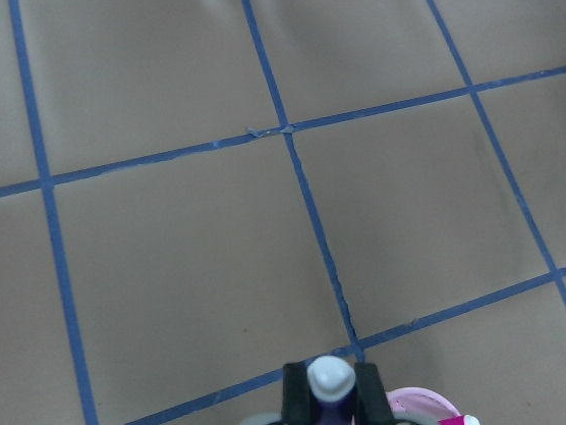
Between the surface at x=421, y=109 and the surface at x=122, y=394, the one closer to the camera is the surface at x=122, y=394.
The scene depth at the surface at x=195, y=415 is 414 mm.
Measured from the camera, the surface at x=112, y=38 is 521 mm away.
From where the picture was taken, the surface at x=473, y=145 is about 554 mm away.
The range from the camera to the surface at x=148, y=4 is 542 mm.
From the lens, the surface at x=443, y=16 is about 610 mm away.
